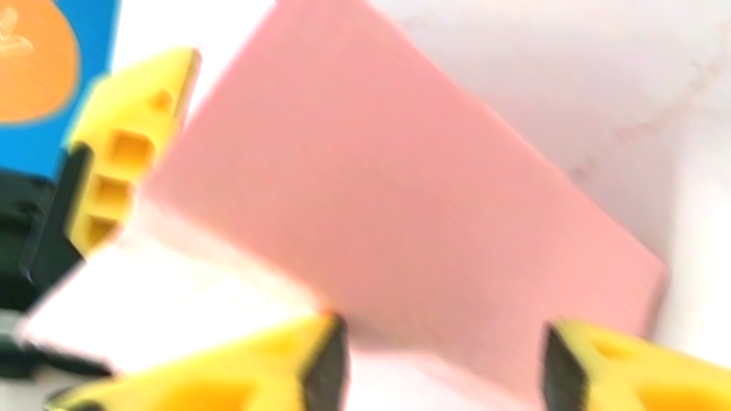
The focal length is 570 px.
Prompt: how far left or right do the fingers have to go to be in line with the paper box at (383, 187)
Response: 10 millimetres left

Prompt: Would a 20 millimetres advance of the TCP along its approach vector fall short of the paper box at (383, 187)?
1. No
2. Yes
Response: 1.

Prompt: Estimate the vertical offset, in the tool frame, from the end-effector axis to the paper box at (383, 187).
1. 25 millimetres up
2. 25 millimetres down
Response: 1.

